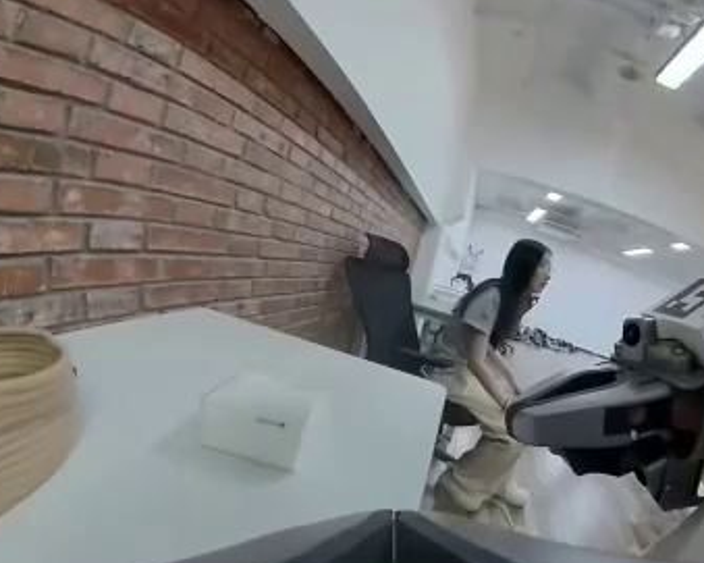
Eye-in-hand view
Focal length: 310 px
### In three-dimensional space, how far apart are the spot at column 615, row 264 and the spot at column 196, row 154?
Close to 4682 millimetres.

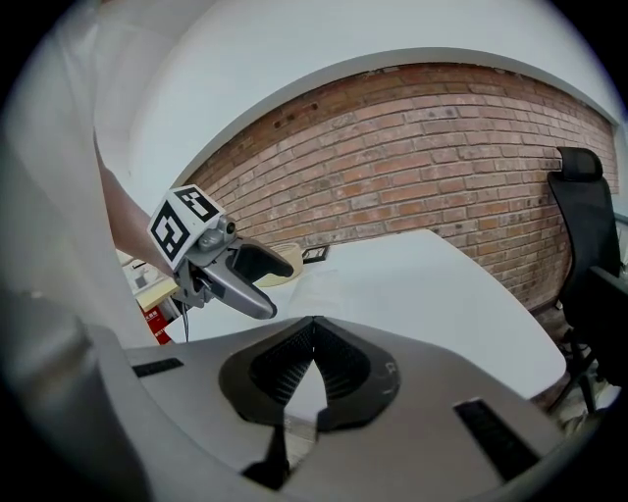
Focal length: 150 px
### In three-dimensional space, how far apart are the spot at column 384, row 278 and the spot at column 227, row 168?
Close to 943 millimetres.

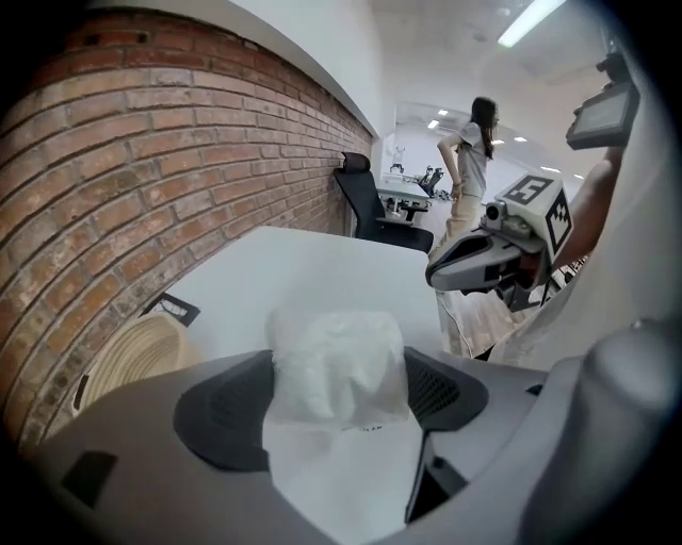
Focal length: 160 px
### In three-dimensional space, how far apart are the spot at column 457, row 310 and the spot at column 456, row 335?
Close to 283 millimetres.

